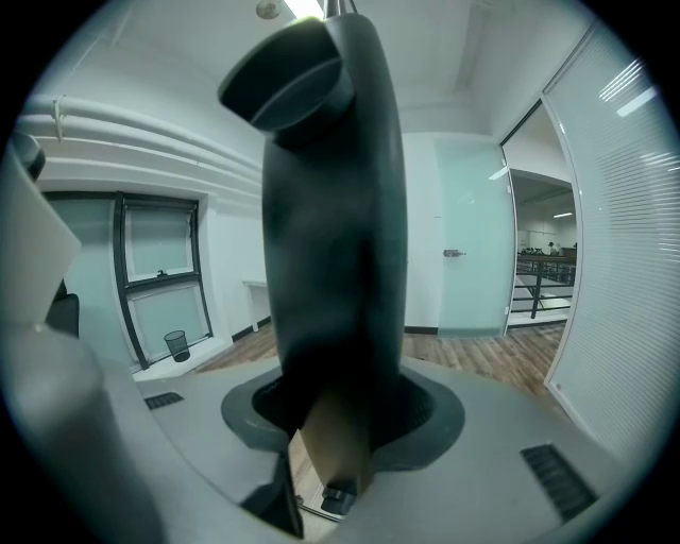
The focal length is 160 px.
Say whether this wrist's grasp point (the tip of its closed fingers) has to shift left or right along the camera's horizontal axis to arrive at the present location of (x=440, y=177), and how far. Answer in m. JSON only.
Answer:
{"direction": "right", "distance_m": 1.128}

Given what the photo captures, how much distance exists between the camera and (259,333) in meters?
2.03

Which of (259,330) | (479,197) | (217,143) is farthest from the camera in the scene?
(259,330)

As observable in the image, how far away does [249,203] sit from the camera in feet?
6.34

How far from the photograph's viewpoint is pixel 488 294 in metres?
1.45

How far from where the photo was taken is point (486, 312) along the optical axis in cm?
147.6

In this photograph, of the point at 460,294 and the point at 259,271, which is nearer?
the point at 460,294

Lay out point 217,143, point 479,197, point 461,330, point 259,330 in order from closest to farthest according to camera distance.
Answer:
1. point 217,143
2. point 479,197
3. point 461,330
4. point 259,330

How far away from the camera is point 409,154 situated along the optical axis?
154.9 centimetres

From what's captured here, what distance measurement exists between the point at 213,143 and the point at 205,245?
3.447 ft

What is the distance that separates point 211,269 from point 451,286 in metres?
2.69

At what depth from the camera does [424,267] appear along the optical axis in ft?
5.57

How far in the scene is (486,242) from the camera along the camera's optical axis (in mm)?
1392

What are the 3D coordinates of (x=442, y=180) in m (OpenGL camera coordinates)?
(1.142, 1.034, -1.471)

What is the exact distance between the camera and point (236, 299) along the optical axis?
182.9 centimetres

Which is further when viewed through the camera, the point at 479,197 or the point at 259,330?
the point at 259,330

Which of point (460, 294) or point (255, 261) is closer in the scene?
point (460, 294)

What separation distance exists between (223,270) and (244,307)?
59.5 cm

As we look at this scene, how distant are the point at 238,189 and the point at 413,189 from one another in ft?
7.00

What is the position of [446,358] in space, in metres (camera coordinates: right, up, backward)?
(1.041, -0.848, -1.290)

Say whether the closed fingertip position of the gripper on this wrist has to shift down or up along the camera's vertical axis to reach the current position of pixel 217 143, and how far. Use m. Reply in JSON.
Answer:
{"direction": "up", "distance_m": 1.178}

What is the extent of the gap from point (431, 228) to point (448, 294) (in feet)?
2.55

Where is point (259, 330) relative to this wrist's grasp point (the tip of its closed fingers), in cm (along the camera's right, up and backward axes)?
(-114.8, -78.8, -196.6)

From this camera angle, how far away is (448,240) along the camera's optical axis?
1.55m

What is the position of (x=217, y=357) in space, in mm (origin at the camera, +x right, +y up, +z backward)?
(-1377, -954, -1400)

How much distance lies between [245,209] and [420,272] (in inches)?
92.63

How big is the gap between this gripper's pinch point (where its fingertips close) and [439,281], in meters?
1.92
